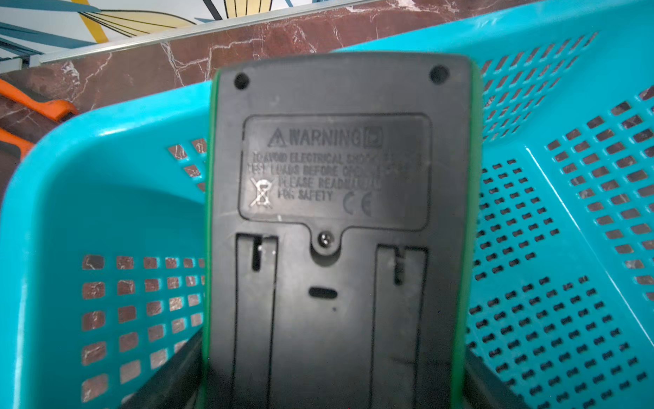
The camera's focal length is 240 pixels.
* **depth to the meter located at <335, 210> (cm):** 7
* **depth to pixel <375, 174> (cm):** 7
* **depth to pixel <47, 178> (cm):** 8
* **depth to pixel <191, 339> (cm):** 8
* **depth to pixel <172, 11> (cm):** 29
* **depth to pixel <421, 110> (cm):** 7
